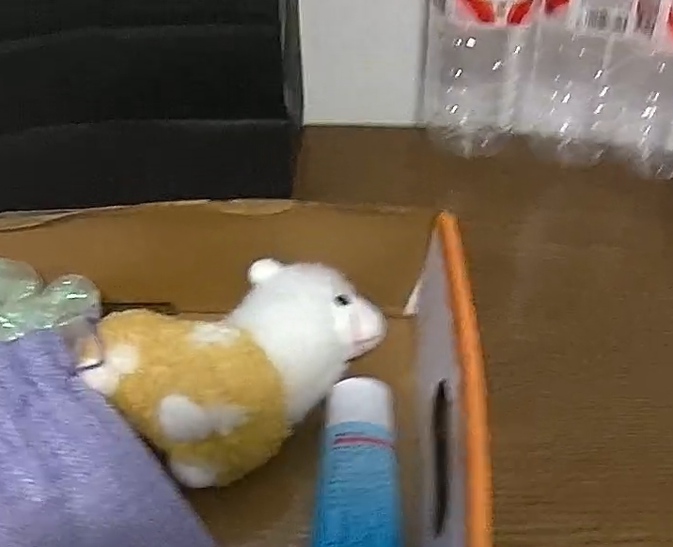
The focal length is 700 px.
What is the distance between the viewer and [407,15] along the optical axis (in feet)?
1.550

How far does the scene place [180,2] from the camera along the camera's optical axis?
0.348m

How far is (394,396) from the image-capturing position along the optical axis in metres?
0.323

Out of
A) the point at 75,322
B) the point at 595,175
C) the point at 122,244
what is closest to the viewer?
the point at 75,322

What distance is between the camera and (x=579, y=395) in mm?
332

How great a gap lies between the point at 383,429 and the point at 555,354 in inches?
4.68

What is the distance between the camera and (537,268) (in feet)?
1.317

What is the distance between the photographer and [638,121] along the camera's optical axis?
1.579 ft

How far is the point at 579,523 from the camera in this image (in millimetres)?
279

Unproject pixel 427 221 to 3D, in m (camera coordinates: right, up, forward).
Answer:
(0.042, 0.025, 0.325)

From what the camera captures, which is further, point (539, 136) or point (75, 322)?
point (539, 136)

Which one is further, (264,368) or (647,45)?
(647,45)

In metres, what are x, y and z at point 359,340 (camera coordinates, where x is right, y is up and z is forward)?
(0.010, -0.029, 0.307)

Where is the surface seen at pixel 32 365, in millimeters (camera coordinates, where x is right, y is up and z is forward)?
(-122, -33, 261)

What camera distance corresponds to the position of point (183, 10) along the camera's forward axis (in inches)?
13.87

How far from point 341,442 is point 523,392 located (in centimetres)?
10.7

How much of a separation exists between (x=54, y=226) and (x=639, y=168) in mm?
405

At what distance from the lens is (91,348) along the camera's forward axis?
0.281 m

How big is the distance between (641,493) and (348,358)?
5.93 inches

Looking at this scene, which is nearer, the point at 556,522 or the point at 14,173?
the point at 556,522

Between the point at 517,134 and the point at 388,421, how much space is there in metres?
0.301

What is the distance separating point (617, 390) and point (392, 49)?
0.942ft

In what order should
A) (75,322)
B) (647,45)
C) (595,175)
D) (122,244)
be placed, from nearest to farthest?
(75,322) → (122,244) → (647,45) → (595,175)
